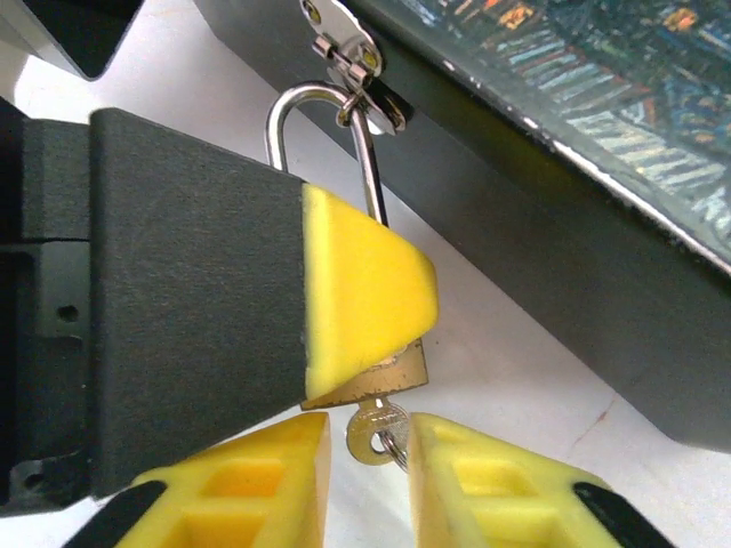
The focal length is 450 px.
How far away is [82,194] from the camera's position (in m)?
0.069

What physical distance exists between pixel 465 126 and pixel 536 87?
1.4 centimetres

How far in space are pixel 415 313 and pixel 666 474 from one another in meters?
0.093

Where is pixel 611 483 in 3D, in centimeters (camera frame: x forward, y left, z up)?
(12.5, -7.0, -5.9)

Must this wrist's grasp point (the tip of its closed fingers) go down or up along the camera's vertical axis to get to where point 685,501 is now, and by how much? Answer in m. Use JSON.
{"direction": "down", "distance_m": 0.028}

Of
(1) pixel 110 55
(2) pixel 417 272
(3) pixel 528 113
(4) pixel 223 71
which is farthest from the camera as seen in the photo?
(4) pixel 223 71

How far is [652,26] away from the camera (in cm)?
6.5

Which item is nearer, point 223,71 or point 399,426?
point 399,426

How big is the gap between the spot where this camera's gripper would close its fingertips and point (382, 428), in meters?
0.010

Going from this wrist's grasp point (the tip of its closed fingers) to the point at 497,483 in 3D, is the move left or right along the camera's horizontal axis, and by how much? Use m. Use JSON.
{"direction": "right", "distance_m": 0.021}

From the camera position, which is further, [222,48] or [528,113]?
[222,48]

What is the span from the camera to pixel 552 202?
0.238 feet

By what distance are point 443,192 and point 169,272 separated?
75mm

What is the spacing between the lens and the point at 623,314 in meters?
0.088

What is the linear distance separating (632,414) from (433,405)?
5.7cm

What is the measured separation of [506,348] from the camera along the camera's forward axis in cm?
13.9

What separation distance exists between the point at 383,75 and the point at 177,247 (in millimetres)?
51

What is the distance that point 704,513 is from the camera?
0.120 metres

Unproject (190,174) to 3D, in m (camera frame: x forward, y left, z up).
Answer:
(0.070, 0.027, 0.016)

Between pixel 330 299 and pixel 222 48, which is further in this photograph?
pixel 222 48

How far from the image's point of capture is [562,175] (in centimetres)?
6.6

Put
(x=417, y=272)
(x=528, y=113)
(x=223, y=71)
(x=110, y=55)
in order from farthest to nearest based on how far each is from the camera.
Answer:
(x=223, y=71)
(x=110, y=55)
(x=417, y=272)
(x=528, y=113)

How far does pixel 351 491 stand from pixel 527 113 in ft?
0.385

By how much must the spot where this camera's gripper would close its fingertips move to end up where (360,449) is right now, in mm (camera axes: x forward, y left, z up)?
(11, 2, -7)

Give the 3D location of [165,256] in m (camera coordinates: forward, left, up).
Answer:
(0.068, 0.030, 0.003)

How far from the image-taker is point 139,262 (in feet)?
0.220

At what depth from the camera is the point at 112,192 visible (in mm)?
66
